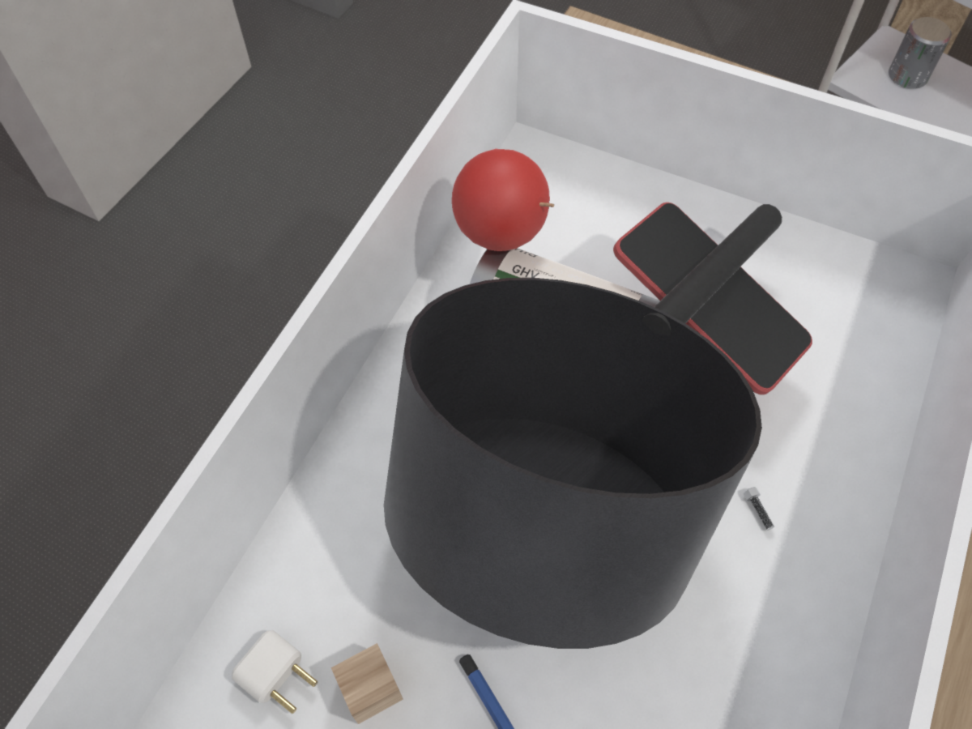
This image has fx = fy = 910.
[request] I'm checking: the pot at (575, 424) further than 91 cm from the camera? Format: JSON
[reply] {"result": false}
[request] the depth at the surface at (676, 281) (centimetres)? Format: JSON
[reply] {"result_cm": 62.1}
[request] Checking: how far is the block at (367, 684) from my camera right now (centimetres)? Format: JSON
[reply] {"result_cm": 52.8}
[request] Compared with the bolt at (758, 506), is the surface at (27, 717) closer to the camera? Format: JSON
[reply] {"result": true}
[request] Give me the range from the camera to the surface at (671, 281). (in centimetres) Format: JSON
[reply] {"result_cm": 62.0}
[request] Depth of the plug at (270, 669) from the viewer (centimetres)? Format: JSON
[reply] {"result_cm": 54.5}
